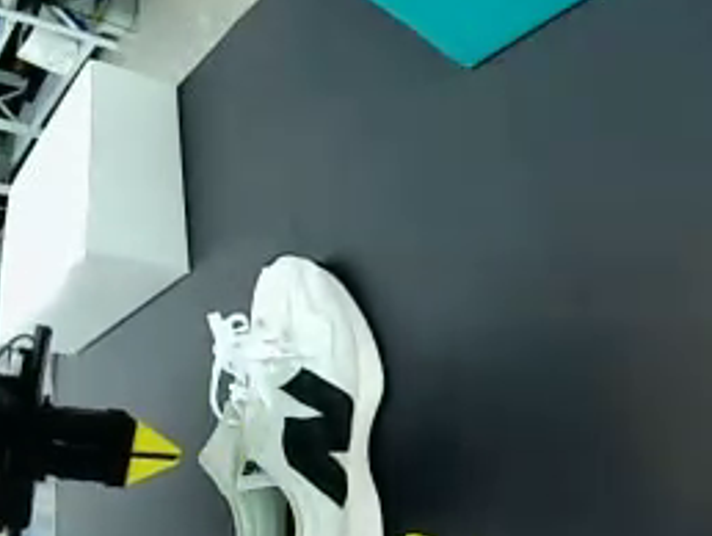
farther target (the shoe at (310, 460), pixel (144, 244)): Pixel (144, 244).
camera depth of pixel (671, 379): 310 millimeters.
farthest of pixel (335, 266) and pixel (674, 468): Pixel (335, 266).
